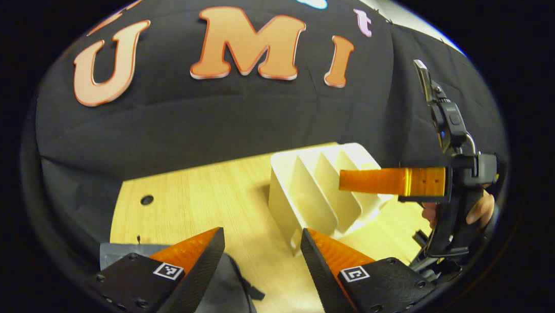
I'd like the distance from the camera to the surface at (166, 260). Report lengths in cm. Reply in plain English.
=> The camera sees the surface at (166, 260) at a depth of 6.4 cm.
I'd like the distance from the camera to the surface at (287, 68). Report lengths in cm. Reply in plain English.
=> The camera sees the surface at (287, 68) at a depth of 52.4 cm.
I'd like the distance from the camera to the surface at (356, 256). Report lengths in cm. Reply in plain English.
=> The camera sees the surface at (356, 256) at a depth of 8.1 cm.
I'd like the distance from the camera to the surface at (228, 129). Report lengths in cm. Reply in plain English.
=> The camera sees the surface at (228, 129) at a depth of 59.6 cm.
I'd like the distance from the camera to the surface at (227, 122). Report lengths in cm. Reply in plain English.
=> The camera sees the surface at (227, 122) at a depth of 57.4 cm.
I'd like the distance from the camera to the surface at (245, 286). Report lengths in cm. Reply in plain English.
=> The camera sees the surface at (245, 286) at a depth of 23.9 cm.
